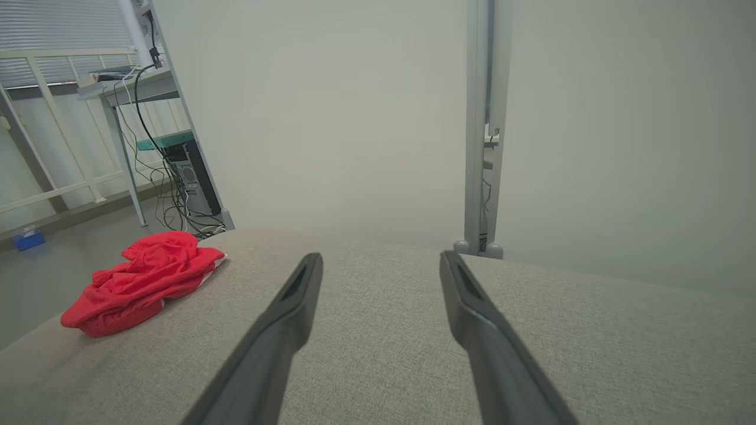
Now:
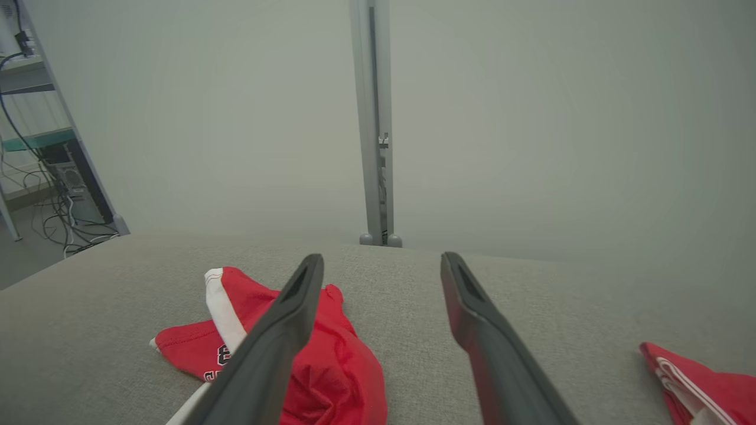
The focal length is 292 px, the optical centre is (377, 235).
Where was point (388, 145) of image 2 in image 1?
[498, 143]
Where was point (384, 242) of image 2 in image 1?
[481, 250]
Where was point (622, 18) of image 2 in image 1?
out of view
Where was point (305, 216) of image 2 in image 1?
[395, 218]
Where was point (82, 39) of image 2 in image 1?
[202, 48]
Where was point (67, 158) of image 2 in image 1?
[185, 157]
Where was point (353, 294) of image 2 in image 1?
hidden
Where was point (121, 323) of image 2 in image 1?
[234, 323]
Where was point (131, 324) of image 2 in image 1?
[243, 326]
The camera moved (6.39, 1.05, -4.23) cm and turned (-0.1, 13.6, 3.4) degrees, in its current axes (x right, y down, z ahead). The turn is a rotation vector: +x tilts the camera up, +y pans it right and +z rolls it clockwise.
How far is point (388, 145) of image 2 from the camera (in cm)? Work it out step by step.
In image 1: (498, 143)
Lens distortion: small
Corrected for the turn = (498, 143) rotated by (0.1, -13.6, -3.4) degrees = (418, 144)
Parallax in x = 418 - 388 = 30 px
Pixels from centre = 418 - 377 = 41 px
Depth = (focal length * move right - pixels from centre * move ahead) / parallax = (292 * 6.39 - 41 * (-4.23)) / 30 = (1865.88 - (-173.43)) / 30 = 2039.31 / 30 = 68.0 cm
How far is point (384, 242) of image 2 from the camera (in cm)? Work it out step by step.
In image 1: (481, 250)
Lens distortion: small
Corrected for the turn = (481, 250) rotated by (0.1, -13.6, -3.4) degrees = (408, 245)
Parallax in x = 408 - 384 = 24 px
Pixels from centre = 408 - 377 = 31 px
Depth = (focal length * move right - pixels from centre * move ahead) / parallax = (292 * 6.39 - 31 * (-4.23)) / 24 = (1865.88 - (-131.13)) / 24 = 1997.01 / 24 = 83.2 cm
